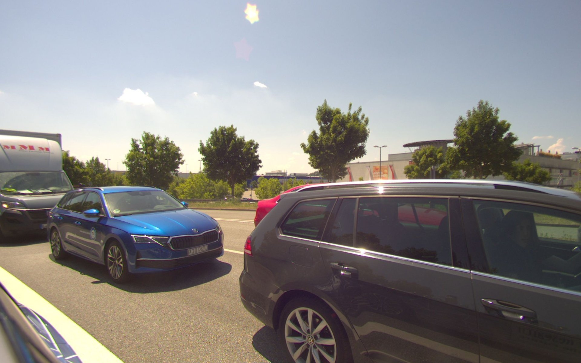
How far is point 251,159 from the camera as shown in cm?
3549

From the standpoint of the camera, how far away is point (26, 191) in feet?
29.1

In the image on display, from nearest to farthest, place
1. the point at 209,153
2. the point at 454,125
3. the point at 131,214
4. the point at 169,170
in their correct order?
the point at 131,214, the point at 454,125, the point at 209,153, the point at 169,170

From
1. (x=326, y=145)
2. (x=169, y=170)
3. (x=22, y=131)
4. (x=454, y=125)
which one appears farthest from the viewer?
(x=169, y=170)

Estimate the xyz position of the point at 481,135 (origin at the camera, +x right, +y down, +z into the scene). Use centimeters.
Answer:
(1542, -347, 2379)

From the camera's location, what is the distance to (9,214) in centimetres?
799

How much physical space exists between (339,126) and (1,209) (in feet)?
68.4

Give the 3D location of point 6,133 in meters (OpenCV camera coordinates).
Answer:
(-8.85, -1.45, 9.56)

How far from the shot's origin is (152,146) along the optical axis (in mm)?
38609

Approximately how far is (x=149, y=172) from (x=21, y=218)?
31528mm

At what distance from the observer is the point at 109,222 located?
15.7ft

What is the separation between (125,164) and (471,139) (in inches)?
1455

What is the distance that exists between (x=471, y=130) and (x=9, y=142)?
2778 centimetres

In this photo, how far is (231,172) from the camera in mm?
35259

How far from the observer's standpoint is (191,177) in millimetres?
55804

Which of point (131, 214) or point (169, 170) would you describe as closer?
point (131, 214)

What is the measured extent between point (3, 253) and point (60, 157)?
4.22m

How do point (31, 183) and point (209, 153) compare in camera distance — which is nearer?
point (31, 183)

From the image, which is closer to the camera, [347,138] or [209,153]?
[347,138]

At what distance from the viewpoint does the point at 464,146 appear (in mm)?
24508

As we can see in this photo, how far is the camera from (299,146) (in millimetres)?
25000

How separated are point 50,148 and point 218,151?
23.6 m

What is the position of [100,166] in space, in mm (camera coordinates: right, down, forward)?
(-34348, -2445, 56006)
